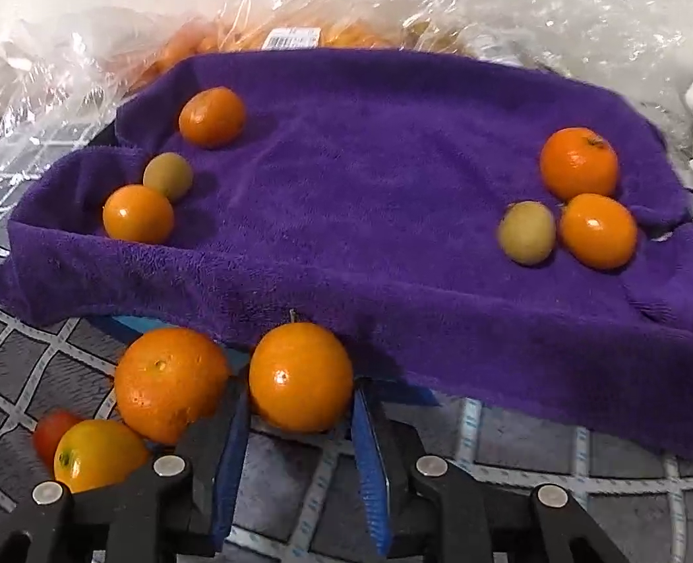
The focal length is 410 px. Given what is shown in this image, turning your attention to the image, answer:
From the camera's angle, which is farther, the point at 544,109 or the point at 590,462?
the point at 544,109

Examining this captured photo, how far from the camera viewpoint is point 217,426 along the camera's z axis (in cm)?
8.9

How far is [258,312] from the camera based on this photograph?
12.8 centimetres

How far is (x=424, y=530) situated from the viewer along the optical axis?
66 millimetres

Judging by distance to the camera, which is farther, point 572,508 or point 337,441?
point 337,441

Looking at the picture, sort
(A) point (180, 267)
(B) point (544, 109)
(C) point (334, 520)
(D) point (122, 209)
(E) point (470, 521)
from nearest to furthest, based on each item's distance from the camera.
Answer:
(E) point (470, 521), (C) point (334, 520), (A) point (180, 267), (D) point (122, 209), (B) point (544, 109)

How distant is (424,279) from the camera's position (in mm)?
160

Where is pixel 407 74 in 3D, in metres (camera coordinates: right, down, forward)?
(0.044, -0.139, 0.248)

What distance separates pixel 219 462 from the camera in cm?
7.8

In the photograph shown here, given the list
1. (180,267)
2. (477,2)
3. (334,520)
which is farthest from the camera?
(477,2)

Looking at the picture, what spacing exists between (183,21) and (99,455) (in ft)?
1.295

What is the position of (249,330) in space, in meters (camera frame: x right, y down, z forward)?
(-0.032, 0.017, 0.133)

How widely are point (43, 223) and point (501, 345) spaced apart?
211mm

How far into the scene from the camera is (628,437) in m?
0.112

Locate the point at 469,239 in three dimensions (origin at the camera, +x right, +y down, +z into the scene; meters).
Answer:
(0.054, -0.018, 0.173)

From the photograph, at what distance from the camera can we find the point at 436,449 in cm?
12.0

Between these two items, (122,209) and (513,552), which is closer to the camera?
(513,552)

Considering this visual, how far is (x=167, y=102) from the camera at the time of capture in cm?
24.5

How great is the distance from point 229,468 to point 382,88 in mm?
251

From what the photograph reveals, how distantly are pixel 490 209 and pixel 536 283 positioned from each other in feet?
0.151

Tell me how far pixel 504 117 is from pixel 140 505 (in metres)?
0.273

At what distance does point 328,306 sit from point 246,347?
0.123ft

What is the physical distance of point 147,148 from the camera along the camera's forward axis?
0.737 feet
